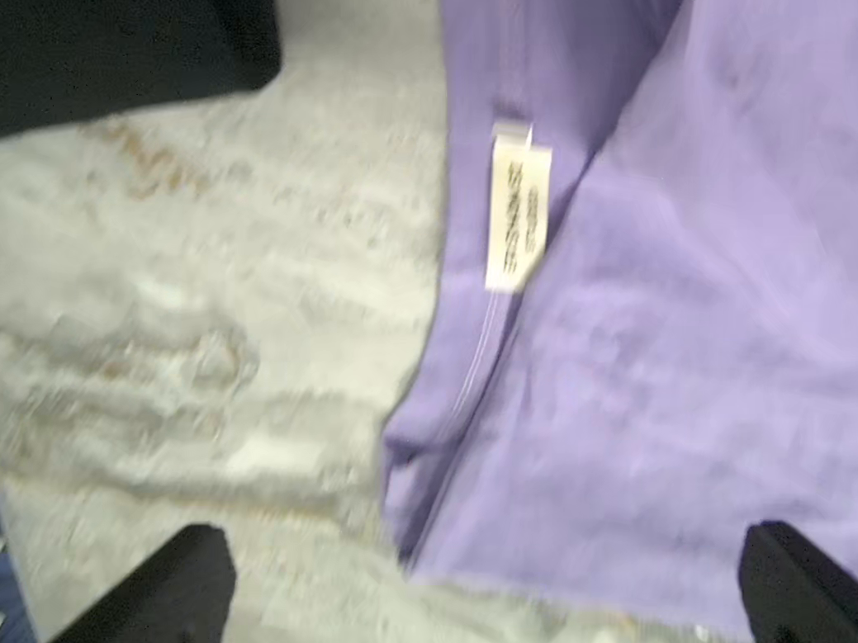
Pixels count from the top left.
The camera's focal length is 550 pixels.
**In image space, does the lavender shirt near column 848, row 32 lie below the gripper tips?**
No.

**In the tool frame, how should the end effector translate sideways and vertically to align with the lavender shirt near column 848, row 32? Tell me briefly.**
Move 0.093 metres right and 0.069 metres up.

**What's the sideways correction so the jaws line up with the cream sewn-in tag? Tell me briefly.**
Maybe 0.009 metres right.

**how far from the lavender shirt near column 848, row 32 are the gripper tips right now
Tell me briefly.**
Estimated at 0.146 metres.

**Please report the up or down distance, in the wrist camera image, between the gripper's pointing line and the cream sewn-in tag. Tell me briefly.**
Shift 0.023 metres up to line up.

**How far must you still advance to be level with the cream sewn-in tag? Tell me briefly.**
0.088 metres forward.

